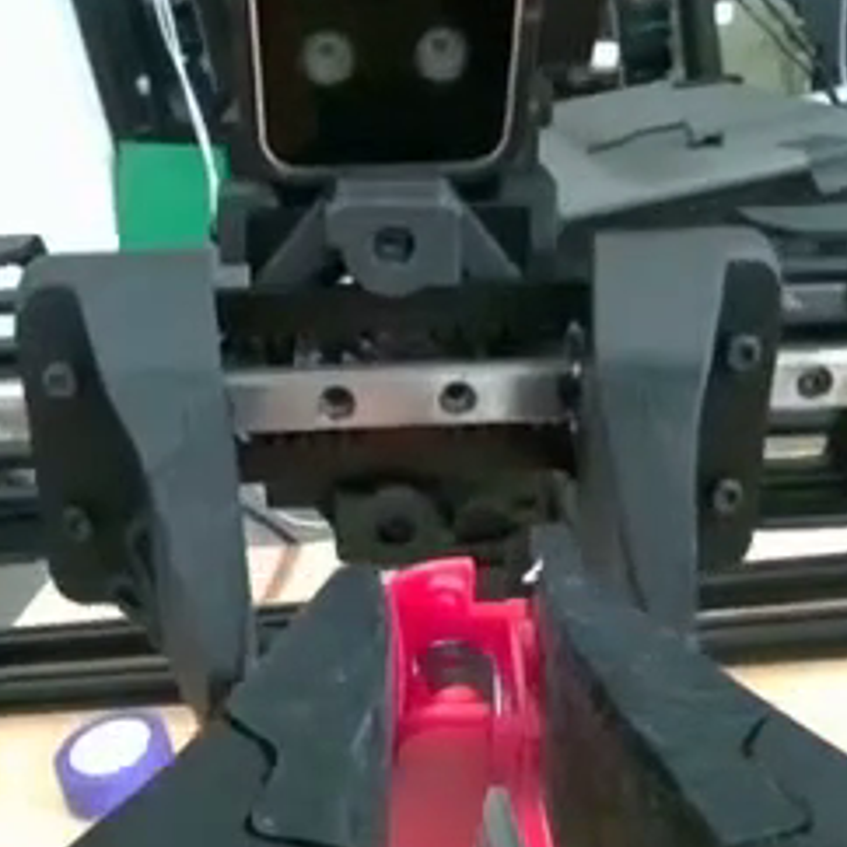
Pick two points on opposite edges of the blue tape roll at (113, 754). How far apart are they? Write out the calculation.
Actual span ~ 6.3 cm
Edges: (64, 796), (158, 717)
Apparent span = sqrt((158 - 64)**2 + (796 - 717)**2) = 123 px
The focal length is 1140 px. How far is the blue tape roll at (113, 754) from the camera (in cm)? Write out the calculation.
Distance = focal length * actual span / apparent span = 1140 * 6.3 / 123 = 58.4 cm
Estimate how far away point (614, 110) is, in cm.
146.4
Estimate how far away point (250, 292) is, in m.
0.189
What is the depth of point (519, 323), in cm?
19.3
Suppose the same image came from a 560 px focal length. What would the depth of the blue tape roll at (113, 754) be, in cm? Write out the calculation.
Distance = focal length * actual span / apparent span = 560 * 6.3 / 123 = 28.7 cm
